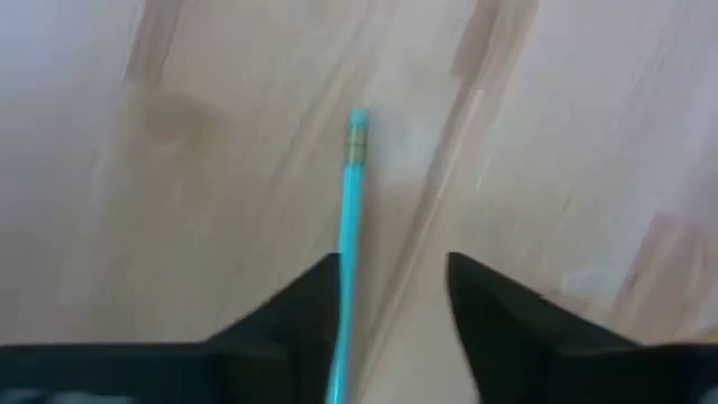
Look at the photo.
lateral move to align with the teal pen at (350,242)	Left by 1.5 cm
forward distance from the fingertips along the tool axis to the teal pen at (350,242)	3.1 cm
